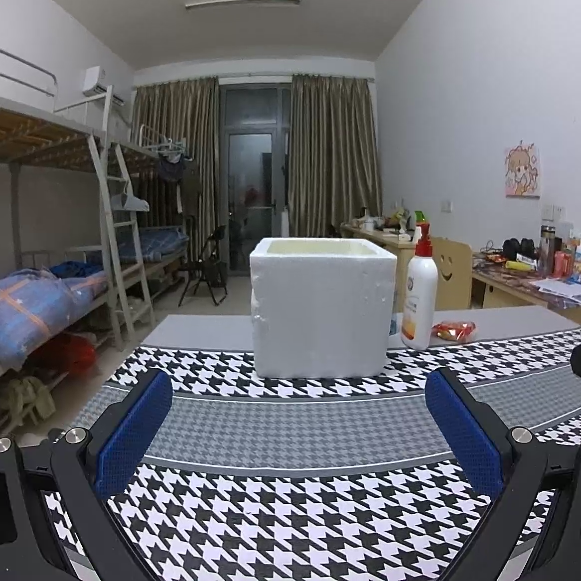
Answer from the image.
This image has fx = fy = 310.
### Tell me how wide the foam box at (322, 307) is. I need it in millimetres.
169 millimetres.

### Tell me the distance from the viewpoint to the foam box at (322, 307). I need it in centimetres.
35.6 centimetres.

